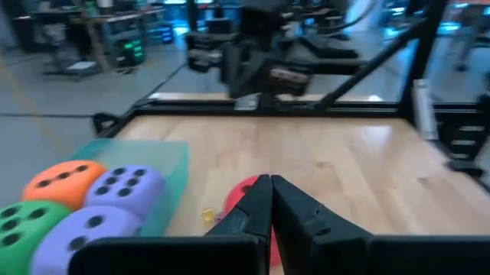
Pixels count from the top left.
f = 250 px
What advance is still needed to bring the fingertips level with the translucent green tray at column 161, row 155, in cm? About 29.9 centimetres.
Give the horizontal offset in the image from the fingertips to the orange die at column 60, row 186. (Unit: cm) Left: 24.4 centimetres.
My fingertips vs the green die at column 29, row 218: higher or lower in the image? Higher.
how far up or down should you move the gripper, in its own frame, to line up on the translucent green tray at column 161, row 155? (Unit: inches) Down: 4.6 inches.
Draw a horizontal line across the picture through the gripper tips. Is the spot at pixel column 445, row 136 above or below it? Above.
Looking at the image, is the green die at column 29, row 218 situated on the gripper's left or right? Left.
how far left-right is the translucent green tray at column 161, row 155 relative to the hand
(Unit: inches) Left: 6.3 inches.
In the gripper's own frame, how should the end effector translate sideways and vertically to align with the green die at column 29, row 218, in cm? Left: 24.4 centimetres, then down: 11.3 centimetres.
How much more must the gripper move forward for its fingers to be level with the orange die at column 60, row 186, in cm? About 17.0 centimetres.
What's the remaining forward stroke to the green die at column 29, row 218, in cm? About 12.2 centimetres.
